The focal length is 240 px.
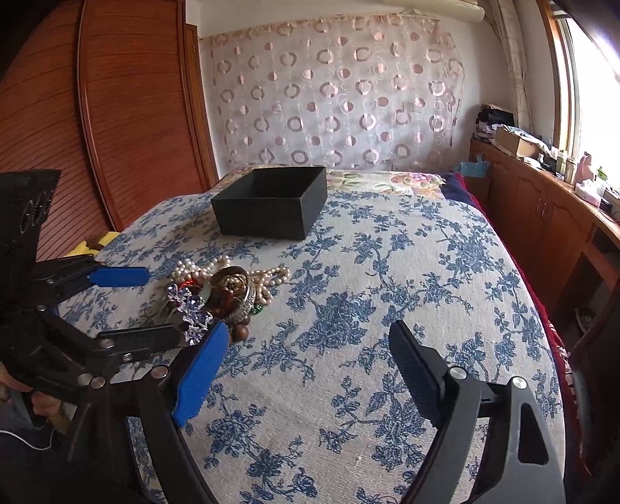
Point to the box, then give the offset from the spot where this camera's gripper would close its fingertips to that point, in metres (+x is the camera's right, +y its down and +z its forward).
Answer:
(271, 202), offset (-0.043, -0.104, 0.136)

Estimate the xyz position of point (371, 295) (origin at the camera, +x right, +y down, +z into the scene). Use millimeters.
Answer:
(57, 31, 211)

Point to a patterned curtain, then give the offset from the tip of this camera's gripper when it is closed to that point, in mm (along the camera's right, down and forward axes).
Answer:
[333, 93], offset (211, -1453, 1519)

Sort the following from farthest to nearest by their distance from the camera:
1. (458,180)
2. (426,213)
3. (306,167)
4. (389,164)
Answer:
1. (389,164)
2. (458,180)
3. (306,167)
4. (426,213)

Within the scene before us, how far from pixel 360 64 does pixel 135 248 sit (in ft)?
6.791

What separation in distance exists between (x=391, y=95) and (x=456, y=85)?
61.7 cm

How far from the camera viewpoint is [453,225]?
0.955 ft

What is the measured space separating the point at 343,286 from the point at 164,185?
1.189 m

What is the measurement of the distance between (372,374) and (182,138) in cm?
143.2

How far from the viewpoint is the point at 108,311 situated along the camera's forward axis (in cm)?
21.5

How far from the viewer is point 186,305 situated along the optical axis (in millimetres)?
176

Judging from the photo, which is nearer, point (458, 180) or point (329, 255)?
point (329, 255)

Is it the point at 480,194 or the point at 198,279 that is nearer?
the point at 198,279

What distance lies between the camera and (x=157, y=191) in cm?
98.4

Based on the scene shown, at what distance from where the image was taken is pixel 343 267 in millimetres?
246

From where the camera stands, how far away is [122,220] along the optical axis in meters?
0.788

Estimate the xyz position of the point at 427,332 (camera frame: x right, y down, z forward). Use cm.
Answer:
(9.6, 5.8, 17.1)

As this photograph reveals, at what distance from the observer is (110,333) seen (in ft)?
0.295

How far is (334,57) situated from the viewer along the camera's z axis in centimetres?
143.2

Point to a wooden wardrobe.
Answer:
(116, 116)
